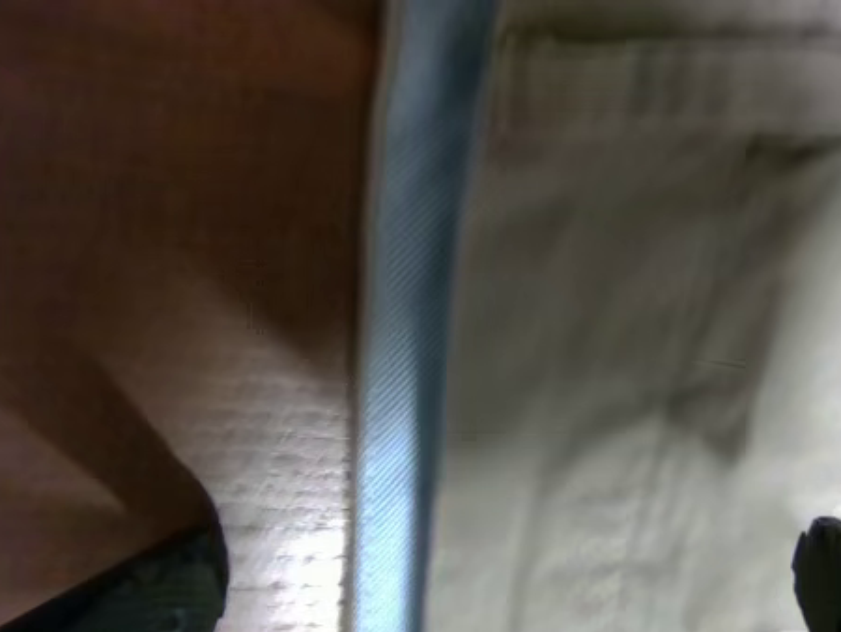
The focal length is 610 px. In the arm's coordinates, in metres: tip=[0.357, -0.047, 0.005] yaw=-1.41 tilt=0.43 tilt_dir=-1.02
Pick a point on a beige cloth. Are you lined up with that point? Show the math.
Beige cloth: at (778, 328)
Going straight down, the gripper lands at: (464, 489)
Gap right in the picture: about 0.071 m
Gap up in the picture: about 0.025 m
Picture right, in the arm's axes = (cos(yaw), sin(yaw)) = (cos(-1.41), sin(-1.41)) = (0.160, -0.987)
Picture up, in the arm's axes = (-sin(yaw), cos(yaw)) = (0.987, 0.160)
Move = gap right * picture right + gap up * picture up = 0.071 * (0.160, -0.987) + 0.025 * (0.987, 0.160) = (0.036, -0.066) m
Target = tip + move = (0.357, -0.047) + (0.036, -0.066) = (0.393, -0.113) m
Length of the move = sqrt(0.036^2 + (-0.066)^2) = 0.075 m
Lined up (within 0.02 m)? 0.075 >= 0.02, so no
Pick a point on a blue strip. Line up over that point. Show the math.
Blue strip: at (408, 242)
Going straight down, the gripper lands at: (464, 489)
Gap right in the picture: about -0.009 m
Gap up in the picture: about 0.046 m
Picture right, in the arm's axes = (cos(yaw), sin(yaw)) = (cos(-1.41), sin(-1.41)) = (0.160, -0.987)
Picture up, in the arm's axes = (-sin(yaw), cos(yaw)) = (0.987, 0.160)
Move = gap right * picture right + gap up * picture up = -0.009 * (0.160, -0.987) + 0.046 * (0.987, 0.160) = (0.044, 0.016) m
Target = tip + move = (0.357, -0.047) + (0.044, 0.016) = (0.401, -0.031) m
Length of the move = sqrt(0.044^2 + 0.016^2) = 0.047 m
Lined up before moving (within 0.02 m)? 0.047 >= 0.02, so no
